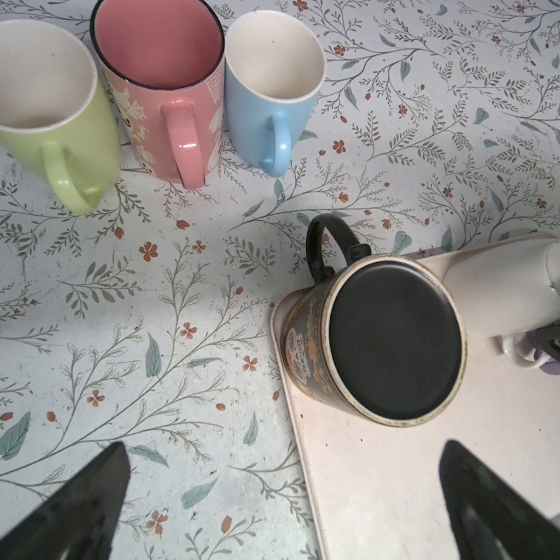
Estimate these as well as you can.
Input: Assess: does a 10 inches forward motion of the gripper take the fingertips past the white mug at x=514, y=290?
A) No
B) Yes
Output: B) Yes
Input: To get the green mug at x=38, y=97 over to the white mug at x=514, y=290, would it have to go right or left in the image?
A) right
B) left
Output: A) right
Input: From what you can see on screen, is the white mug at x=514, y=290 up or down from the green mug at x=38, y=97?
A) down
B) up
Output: A) down
